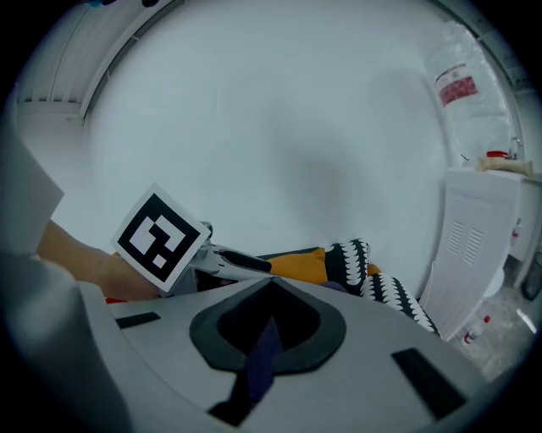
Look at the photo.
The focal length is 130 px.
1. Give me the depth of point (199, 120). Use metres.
Roughly 0.366 metres.
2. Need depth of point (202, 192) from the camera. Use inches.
Looks like 17.1 inches.
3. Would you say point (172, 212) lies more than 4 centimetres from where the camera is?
yes
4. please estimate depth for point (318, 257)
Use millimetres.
Estimated at 322 millimetres.
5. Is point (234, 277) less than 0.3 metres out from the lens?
yes
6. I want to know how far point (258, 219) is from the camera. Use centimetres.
Approximately 42.7 centimetres.
